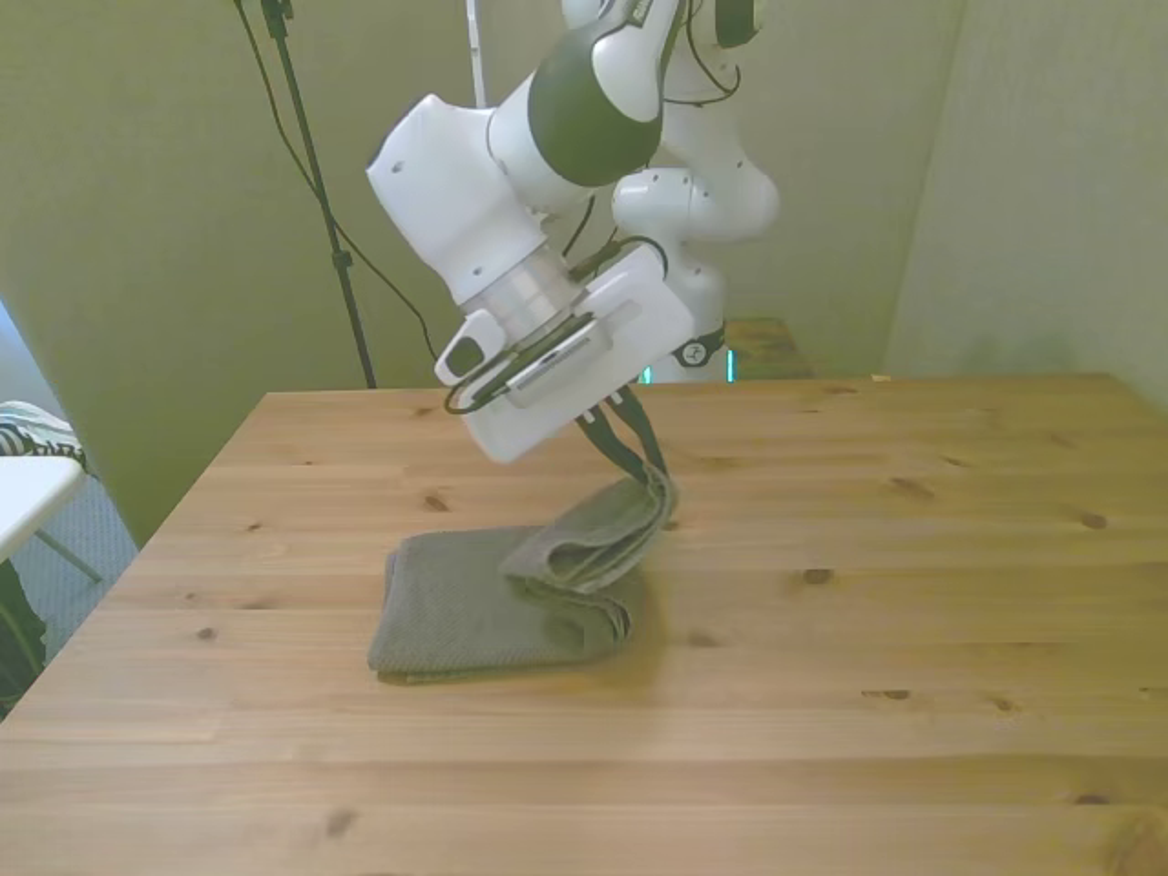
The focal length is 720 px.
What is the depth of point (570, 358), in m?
0.569
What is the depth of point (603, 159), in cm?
49.5
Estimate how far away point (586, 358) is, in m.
0.567
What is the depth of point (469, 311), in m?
0.542
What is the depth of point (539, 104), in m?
0.491
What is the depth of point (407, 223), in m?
0.513
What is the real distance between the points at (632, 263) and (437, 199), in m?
0.149
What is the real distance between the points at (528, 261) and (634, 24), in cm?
18.9
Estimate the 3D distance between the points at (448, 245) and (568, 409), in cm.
15.8
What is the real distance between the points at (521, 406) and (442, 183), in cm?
17.8
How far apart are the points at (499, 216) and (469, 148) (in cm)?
5.0
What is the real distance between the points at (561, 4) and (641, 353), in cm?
35.5
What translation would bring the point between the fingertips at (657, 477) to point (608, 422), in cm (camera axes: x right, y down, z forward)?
-4.4, -4.7, -2.8
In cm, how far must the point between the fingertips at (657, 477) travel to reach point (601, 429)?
7.1
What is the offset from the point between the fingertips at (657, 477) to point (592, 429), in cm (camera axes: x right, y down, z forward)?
-5.7, -4.1, -2.9
